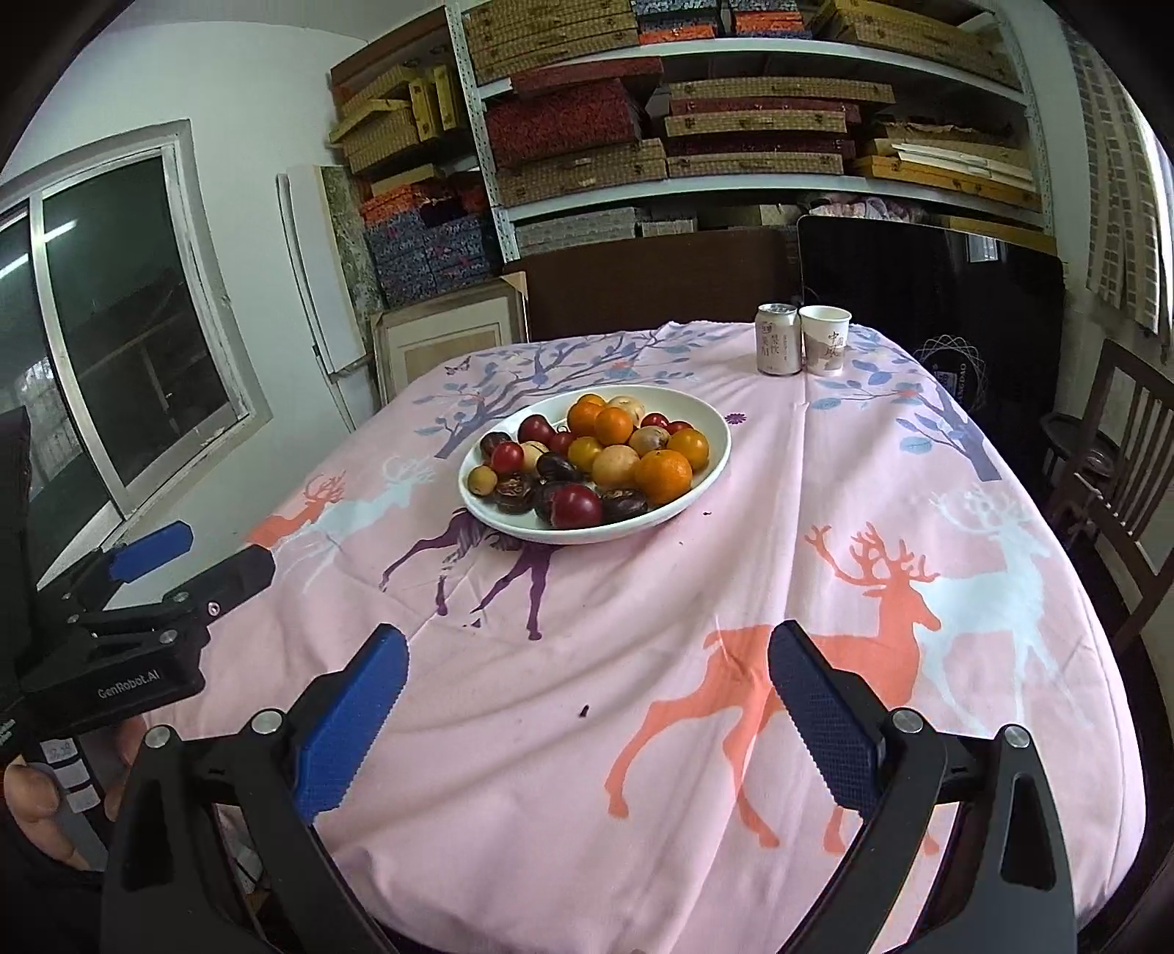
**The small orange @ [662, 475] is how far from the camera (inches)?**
13.8 inches or so.

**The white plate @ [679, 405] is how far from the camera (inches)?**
18.5 inches or so.

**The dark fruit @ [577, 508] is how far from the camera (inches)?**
13.2 inches or so.

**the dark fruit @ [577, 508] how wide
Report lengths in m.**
Looks like 0.037 metres.

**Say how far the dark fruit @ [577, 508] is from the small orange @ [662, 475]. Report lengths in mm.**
Approximately 73 millimetres.

